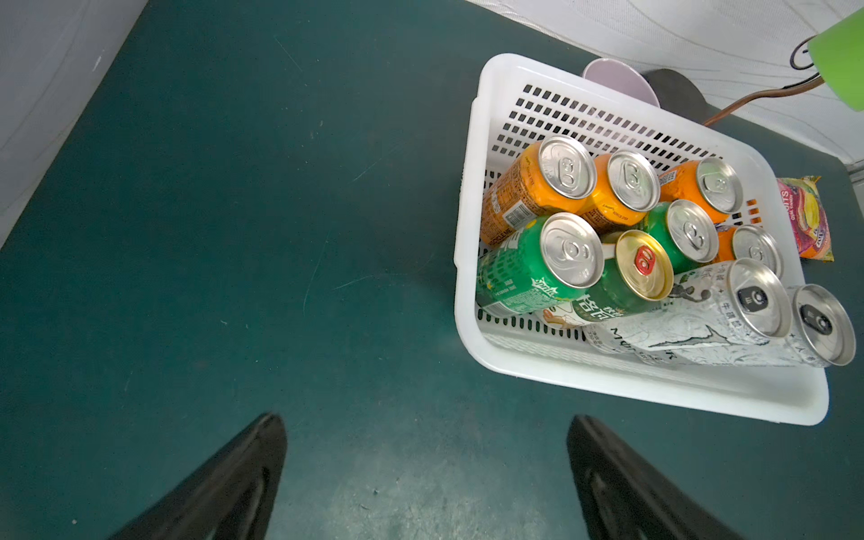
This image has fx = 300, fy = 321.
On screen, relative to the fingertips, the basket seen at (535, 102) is higher.
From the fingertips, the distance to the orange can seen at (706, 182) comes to 33.4 cm.
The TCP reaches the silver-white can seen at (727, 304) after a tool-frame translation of 20.4 cm to the right, 3.0 cm down and 10.8 cm forward.
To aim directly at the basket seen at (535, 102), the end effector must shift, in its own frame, up.
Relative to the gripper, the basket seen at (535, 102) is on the right.
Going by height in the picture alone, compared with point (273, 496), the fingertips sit higher.
